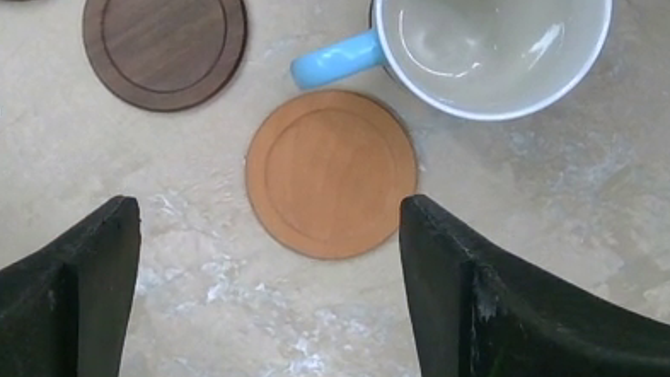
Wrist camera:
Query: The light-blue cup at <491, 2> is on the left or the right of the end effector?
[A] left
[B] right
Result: [B] right
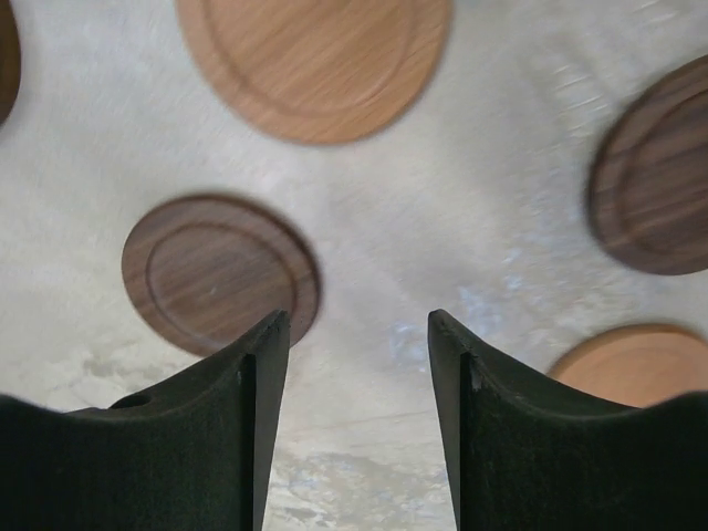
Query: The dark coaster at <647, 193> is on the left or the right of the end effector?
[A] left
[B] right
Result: [B] right
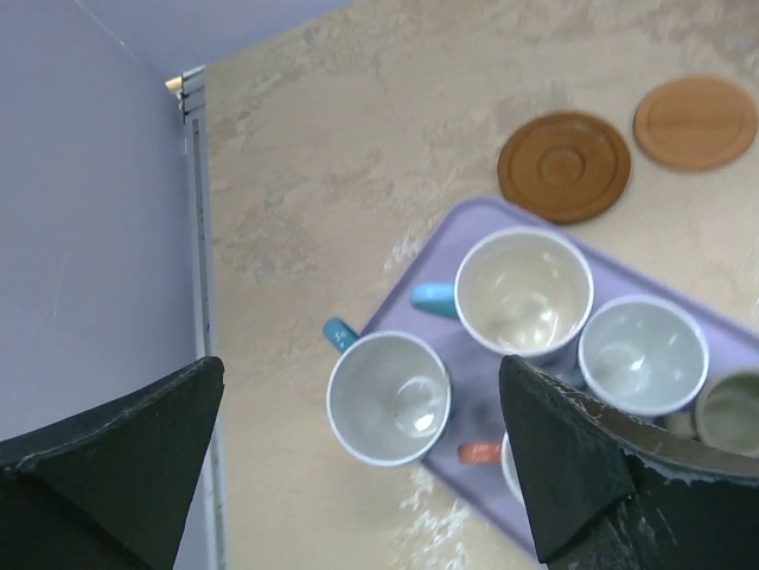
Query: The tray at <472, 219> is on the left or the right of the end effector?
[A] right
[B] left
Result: [A] right
